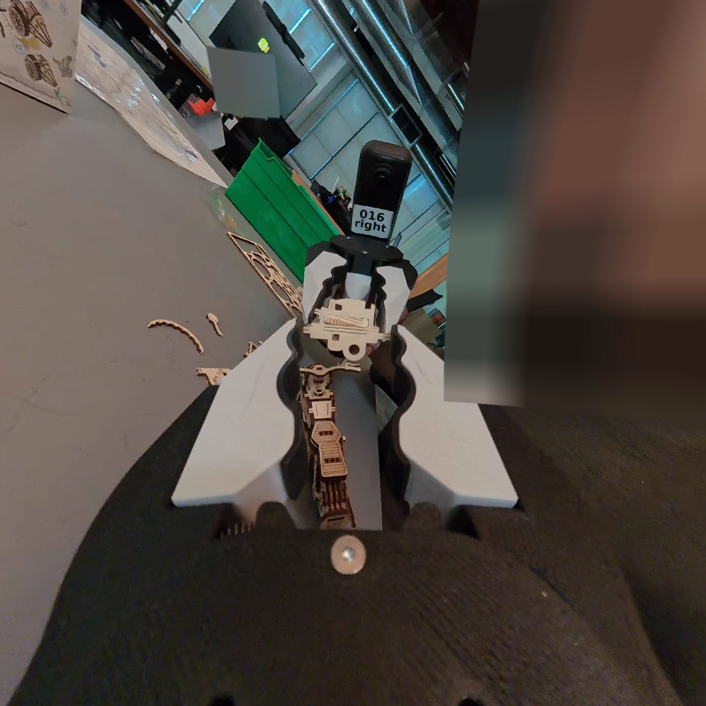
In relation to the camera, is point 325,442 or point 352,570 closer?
point 352,570

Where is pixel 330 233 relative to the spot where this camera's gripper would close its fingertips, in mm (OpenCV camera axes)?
(-38, -185, 343)

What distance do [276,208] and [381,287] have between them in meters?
0.358

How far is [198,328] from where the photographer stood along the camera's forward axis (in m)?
0.215

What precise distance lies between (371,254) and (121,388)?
0.688ft

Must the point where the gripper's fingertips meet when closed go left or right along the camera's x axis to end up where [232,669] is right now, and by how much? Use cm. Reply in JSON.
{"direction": "left", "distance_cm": 1.6}

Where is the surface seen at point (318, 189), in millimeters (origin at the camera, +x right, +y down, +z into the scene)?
(-203, -963, 1745)

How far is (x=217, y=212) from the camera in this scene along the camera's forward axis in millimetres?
392

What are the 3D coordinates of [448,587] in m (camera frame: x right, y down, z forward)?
(0.015, 0.037, 0.047)

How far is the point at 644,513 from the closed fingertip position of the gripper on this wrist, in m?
0.209

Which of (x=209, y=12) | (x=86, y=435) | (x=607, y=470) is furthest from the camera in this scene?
(x=209, y=12)

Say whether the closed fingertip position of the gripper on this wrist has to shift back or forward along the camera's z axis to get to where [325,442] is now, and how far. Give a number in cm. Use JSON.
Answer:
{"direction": "forward", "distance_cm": 2.9}

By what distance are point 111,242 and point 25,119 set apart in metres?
0.111

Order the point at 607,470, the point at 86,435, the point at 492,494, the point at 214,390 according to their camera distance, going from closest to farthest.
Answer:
the point at 492,494, the point at 214,390, the point at 86,435, the point at 607,470

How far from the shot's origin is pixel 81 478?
0.107m

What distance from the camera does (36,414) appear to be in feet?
0.355

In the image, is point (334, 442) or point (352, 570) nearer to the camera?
point (352, 570)

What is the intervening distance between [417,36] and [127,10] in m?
3.492

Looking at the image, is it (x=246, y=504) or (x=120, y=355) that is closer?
(x=246, y=504)

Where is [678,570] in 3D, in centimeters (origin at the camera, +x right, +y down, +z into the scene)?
(17.1, 11.4, 15.5)

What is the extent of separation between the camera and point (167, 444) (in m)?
0.074

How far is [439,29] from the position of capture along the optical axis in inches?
141.78

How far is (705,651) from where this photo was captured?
0.441ft

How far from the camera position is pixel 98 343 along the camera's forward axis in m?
0.145

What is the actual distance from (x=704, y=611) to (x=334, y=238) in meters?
0.332

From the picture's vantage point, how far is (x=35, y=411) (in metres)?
0.108

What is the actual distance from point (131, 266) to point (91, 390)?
10.8cm
